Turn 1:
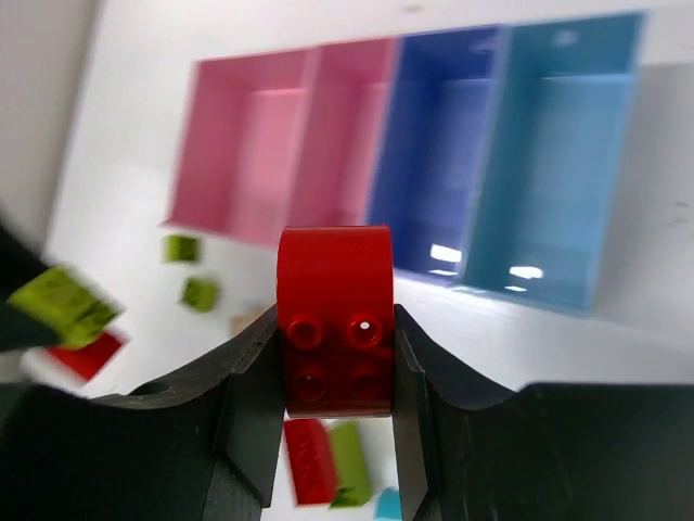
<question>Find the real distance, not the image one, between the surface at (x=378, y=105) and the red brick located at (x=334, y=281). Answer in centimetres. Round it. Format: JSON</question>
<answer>{"result_cm": 30}</answer>
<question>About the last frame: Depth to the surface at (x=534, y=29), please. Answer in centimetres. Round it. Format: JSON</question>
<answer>{"result_cm": 25}</answer>
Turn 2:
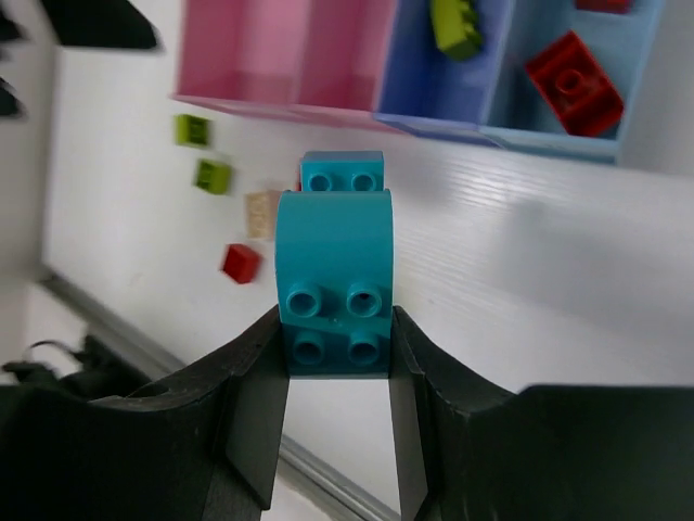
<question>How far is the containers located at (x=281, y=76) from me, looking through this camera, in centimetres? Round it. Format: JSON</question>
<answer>{"result_cm": 42}</answer>
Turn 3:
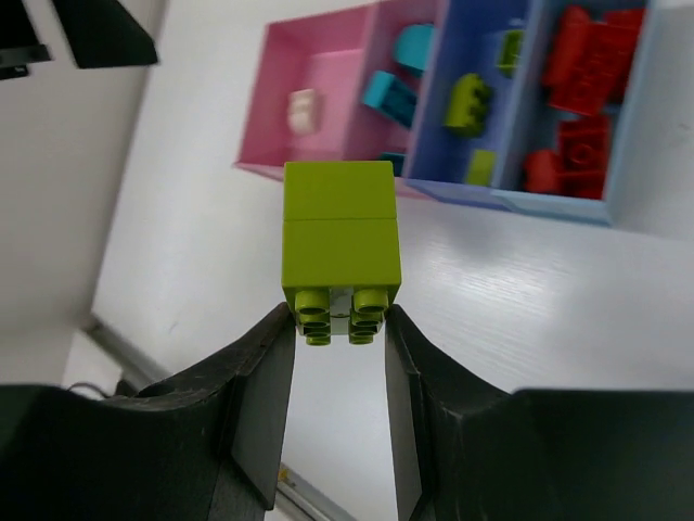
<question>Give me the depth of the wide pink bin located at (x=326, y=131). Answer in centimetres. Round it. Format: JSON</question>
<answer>{"result_cm": 50}</answer>
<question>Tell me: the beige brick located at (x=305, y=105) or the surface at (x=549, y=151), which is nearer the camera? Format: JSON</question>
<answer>{"result": "surface at (x=549, y=151)"}</answer>
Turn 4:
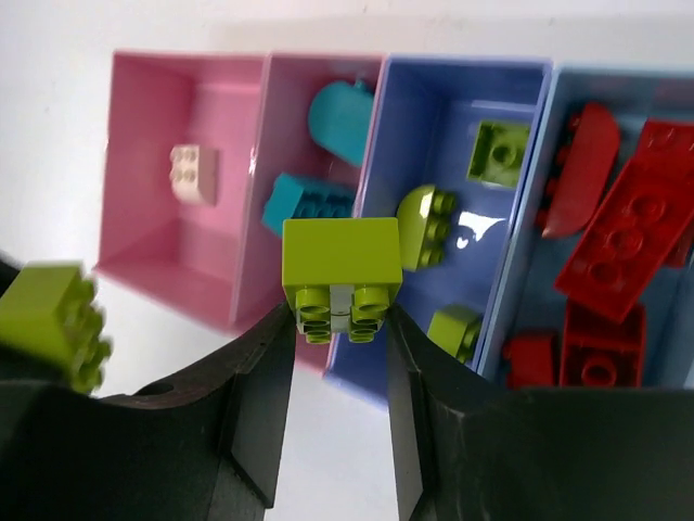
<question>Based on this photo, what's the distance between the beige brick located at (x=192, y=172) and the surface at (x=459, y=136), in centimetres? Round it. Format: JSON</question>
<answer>{"result_cm": 21}</answer>
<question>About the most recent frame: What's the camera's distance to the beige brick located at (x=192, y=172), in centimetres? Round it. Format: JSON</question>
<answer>{"result_cm": 34}</answer>
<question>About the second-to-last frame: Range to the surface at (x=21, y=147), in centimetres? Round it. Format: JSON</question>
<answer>{"result_cm": 67}</answer>
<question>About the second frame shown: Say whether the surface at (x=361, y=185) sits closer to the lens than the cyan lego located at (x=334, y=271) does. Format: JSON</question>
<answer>{"result": false}</answer>
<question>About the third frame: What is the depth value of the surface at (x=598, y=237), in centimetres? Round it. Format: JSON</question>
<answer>{"result_cm": 33}</answer>
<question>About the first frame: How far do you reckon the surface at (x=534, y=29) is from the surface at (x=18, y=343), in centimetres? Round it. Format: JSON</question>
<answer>{"result_cm": 36}</answer>
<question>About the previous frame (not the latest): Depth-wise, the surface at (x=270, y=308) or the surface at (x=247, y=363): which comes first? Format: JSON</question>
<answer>{"result": "surface at (x=247, y=363)"}</answer>
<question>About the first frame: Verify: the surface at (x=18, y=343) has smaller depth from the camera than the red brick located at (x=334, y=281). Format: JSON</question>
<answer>{"result": false}</answer>
